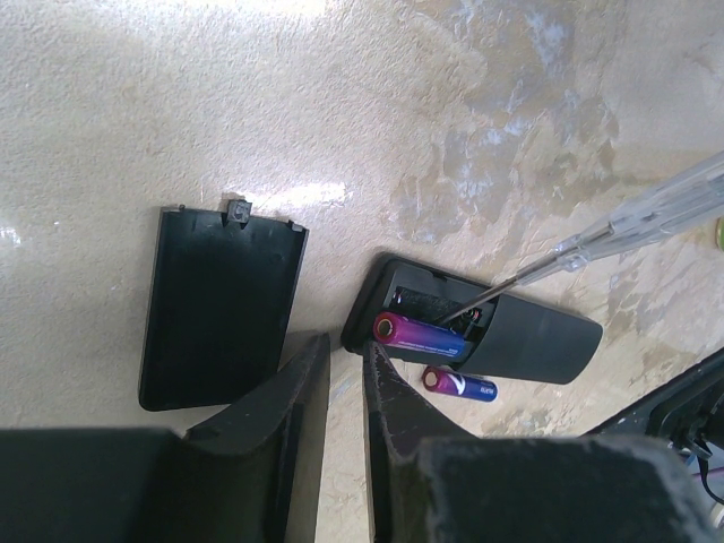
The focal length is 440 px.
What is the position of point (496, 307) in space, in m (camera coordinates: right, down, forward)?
(0.050, 0.013, 0.174)

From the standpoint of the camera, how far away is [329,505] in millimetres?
187

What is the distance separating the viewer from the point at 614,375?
29.4cm

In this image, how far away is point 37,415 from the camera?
0.365 ft

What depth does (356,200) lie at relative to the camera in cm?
13.7

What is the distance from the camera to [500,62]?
0.481ft

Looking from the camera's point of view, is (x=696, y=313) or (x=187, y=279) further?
(x=696, y=313)

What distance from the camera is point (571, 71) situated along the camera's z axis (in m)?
0.165

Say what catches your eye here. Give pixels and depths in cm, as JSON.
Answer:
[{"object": "black remote control", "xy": [515, 336], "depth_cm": 18.8}, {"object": "thin grey stick", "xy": [634, 218], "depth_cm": 11.2}]

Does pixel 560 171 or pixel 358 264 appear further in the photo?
pixel 560 171

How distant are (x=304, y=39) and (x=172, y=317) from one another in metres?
0.079

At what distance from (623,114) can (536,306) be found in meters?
0.093

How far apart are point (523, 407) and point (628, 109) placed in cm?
15.8

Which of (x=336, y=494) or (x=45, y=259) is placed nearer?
(x=45, y=259)

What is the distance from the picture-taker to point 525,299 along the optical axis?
0.673 ft

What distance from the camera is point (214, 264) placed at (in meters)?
0.115

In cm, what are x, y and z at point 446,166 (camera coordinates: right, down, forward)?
(2.6, -3.7, 15.1)

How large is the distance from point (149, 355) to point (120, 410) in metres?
0.023
